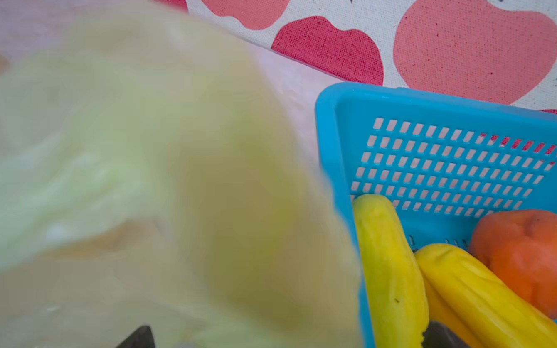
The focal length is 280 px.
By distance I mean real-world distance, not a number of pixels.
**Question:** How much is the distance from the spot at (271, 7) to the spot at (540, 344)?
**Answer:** approx. 46.1 cm

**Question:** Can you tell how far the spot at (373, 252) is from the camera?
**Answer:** approx. 18.1 cm

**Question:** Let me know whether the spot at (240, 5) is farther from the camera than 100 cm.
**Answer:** nope

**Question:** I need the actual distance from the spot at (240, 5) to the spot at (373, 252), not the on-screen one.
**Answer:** approx. 41.8 cm

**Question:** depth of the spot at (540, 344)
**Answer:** approx. 15.3 cm

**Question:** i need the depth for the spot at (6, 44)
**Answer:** approx. 33.7 cm

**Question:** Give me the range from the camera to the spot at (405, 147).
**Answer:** approx. 22.6 cm

